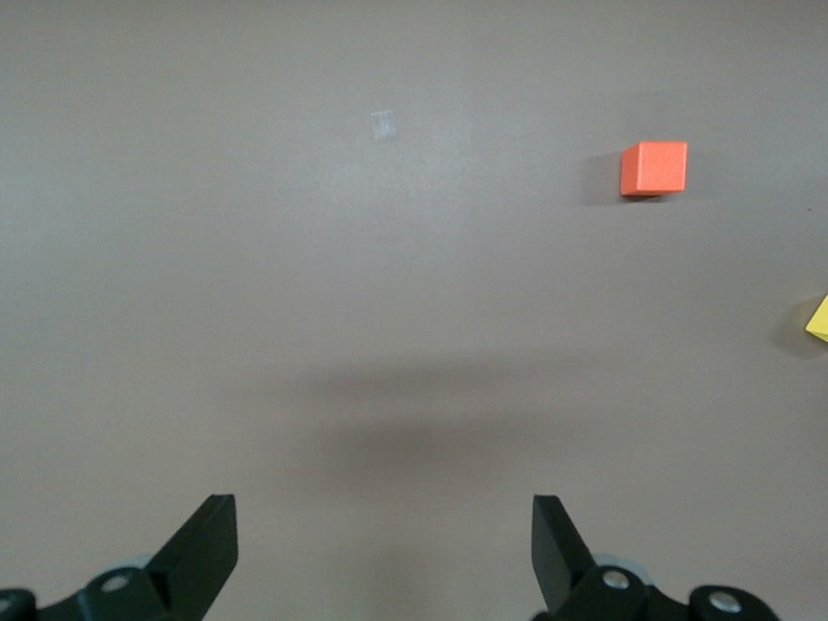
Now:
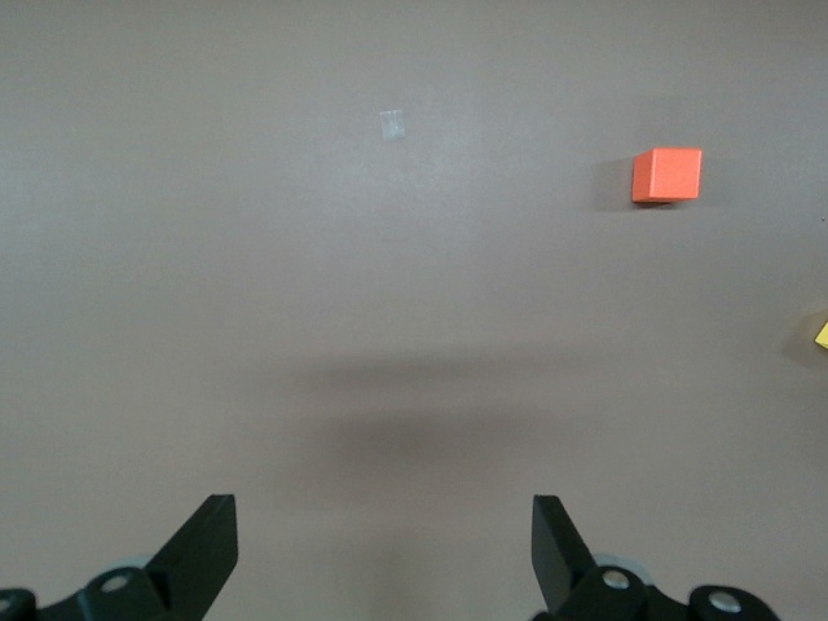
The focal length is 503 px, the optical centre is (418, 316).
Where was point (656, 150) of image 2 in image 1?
[643, 144]
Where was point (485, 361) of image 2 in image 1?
[480, 355]
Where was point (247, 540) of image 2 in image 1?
[249, 537]
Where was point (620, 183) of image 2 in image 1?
[608, 177]
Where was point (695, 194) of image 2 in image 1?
[682, 187]
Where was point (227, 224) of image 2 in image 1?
[223, 225]
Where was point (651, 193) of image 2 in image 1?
[639, 186]
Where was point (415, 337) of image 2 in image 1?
[410, 332]
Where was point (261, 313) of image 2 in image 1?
[259, 312]
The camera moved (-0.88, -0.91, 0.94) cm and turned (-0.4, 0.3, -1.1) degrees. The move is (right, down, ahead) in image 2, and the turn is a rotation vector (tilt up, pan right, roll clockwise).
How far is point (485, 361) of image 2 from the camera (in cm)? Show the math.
In image 1: (480, 355)
Lens distortion: small
Corrected for the turn = (480, 355) rotated by (0.4, -0.3, 1.1) degrees = (477, 353)
Shift in x = 477 - 485 = -8 px, too small to triangulate
Estimated depth ~ 57.9 cm
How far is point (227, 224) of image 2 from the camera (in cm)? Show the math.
In image 1: (223, 225)
Lens distortion: small
Corrected for the turn = (223, 225) rotated by (0.4, -0.3, 1.1) degrees = (222, 217)
Shift in y = 217 - 224 = -7 px, too small to triangulate
Estimated depth ~ 56.3 cm
